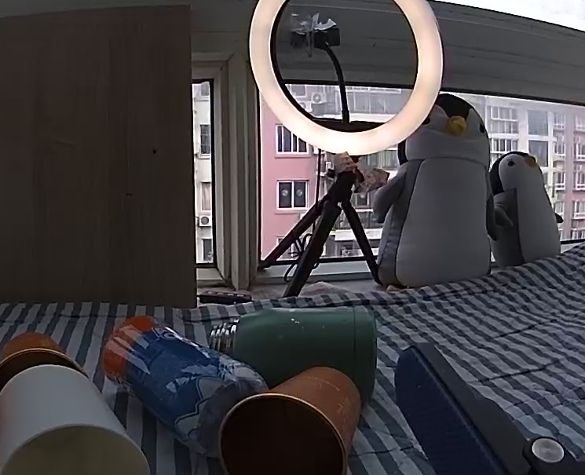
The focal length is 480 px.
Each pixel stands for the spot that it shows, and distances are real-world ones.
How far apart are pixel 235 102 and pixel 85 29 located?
9.20 inches

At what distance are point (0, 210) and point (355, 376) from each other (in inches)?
19.39

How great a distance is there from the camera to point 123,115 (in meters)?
0.582

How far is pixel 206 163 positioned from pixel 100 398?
505 mm

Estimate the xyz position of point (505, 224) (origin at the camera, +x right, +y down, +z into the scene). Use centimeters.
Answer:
(34.9, -1.6, 73.8)

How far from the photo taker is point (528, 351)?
1.452 ft

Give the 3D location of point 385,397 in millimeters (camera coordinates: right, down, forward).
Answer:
(79, 128, 374)

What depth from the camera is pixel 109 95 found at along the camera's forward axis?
22.68 inches

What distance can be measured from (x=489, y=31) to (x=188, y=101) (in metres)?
0.537

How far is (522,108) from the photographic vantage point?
0.854 meters

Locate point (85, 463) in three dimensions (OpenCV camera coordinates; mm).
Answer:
(-92, 110, 197)

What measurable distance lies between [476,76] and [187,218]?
0.539 m

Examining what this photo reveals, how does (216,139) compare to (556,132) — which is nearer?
(216,139)

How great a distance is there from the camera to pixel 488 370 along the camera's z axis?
0.411 meters

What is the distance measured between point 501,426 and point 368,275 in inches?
27.06

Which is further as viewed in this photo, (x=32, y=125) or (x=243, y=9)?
(x=243, y=9)

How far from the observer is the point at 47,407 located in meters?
0.208

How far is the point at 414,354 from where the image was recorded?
103mm

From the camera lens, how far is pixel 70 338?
458 millimetres

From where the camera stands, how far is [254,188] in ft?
2.325

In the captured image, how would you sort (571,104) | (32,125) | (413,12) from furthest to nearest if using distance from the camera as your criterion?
(571,104)
(32,125)
(413,12)

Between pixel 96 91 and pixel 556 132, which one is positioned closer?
pixel 96 91

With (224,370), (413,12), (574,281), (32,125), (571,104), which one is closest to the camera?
(224,370)
